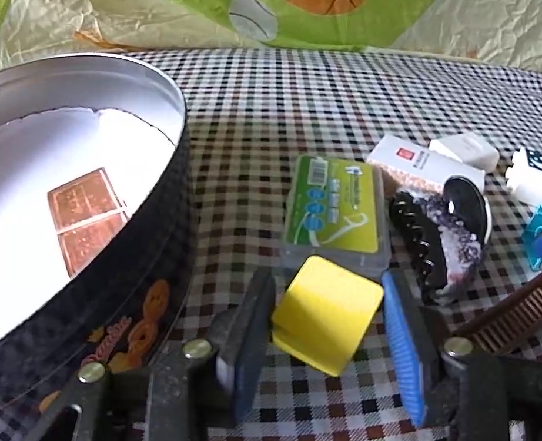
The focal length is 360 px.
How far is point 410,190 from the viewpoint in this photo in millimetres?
198

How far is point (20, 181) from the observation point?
0.214 meters

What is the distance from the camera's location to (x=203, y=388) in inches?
2.96

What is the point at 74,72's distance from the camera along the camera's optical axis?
0.238m

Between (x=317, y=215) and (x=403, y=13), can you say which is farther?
(x=403, y=13)

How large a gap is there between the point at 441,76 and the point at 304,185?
1.062ft

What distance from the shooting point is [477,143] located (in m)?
0.241

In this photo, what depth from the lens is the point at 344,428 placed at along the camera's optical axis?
124mm

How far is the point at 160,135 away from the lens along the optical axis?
0.232 meters

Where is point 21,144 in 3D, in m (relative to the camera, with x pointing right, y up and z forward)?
(-0.208, 0.055, 0.238)

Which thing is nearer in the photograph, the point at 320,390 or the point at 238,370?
the point at 238,370

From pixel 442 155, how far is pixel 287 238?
129 mm

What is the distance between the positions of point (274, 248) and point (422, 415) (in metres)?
0.132

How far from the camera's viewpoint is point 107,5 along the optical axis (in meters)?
0.344

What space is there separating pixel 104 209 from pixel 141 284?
0.230ft

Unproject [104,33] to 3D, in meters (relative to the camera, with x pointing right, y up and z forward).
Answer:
(-0.217, 0.223, 0.371)

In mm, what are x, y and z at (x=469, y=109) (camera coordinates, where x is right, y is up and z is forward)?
(211, 117, 329)

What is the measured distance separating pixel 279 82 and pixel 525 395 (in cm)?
34.1

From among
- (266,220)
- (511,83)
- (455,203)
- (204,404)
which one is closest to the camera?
(204,404)

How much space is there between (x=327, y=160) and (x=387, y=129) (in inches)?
4.44

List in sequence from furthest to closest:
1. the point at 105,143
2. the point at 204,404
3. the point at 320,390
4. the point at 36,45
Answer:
the point at 36,45, the point at 105,143, the point at 320,390, the point at 204,404

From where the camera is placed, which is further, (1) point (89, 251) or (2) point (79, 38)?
(2) point (79, 38)

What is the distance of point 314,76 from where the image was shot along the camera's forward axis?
35.9 cm
